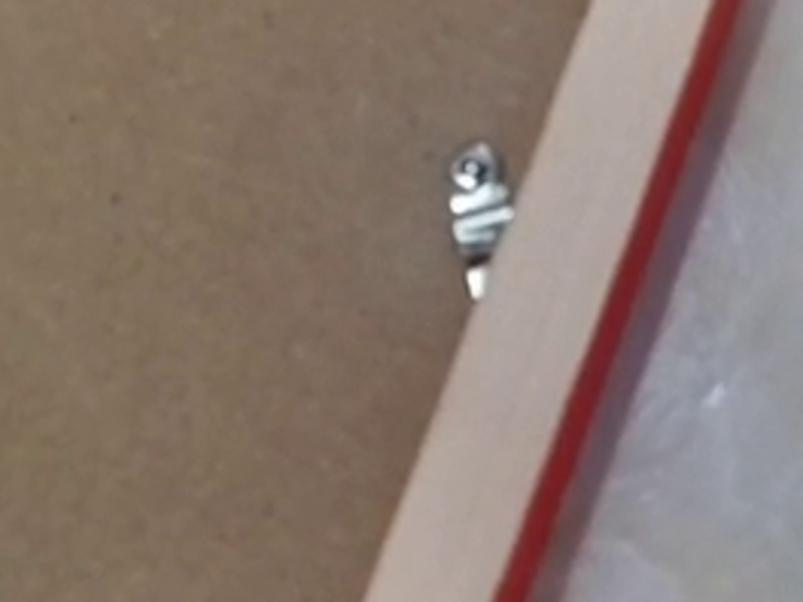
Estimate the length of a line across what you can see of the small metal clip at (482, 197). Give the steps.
True size ~ 2.1 cm
Edges: (482, 141), (482, 296)
Size in pixels = 296 - 141 = 155 px
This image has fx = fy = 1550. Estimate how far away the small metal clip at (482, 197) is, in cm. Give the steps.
Depth = focal length * true size / size in pixels = 1550 * 2.1 / 155 = 21.0 cm
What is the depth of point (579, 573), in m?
0.200
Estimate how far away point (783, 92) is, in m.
0.211
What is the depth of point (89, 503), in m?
0.207
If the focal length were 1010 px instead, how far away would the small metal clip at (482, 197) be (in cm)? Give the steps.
Depth = focal length * true size / size in pixels = 1010 * 2.1 / 155 = 13.7 cm
